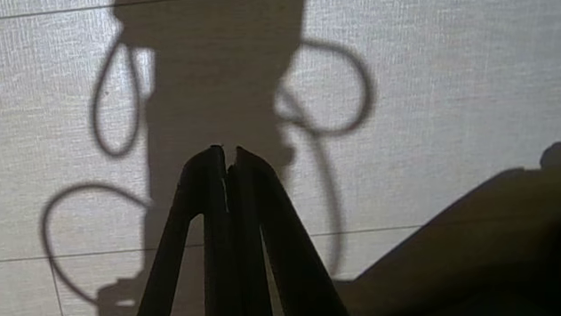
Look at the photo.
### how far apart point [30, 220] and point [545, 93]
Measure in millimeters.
409

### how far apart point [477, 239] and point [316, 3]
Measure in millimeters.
238

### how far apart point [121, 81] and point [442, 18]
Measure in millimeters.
234

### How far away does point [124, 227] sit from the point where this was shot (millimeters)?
461

